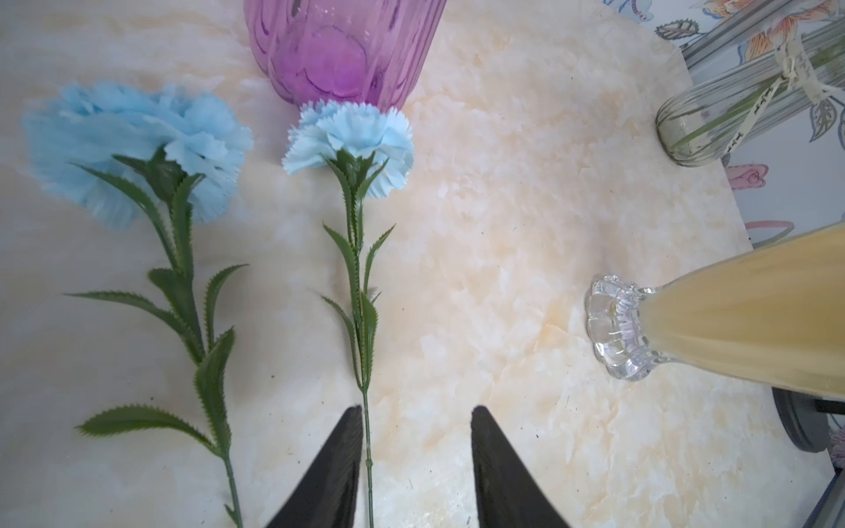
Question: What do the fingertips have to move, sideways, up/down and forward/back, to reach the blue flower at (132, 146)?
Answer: 10.8 centimetres to the left, then 7.3 centimetres up, then 5.5 centimetres forward

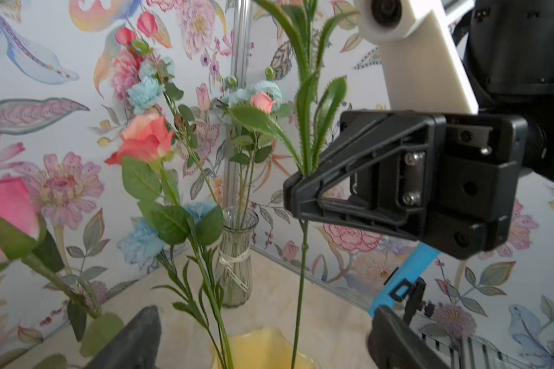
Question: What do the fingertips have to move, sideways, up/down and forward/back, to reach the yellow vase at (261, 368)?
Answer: 0.7 centimetres to the left, then 28.1 centimetres down, then 13.8 centimetres forward

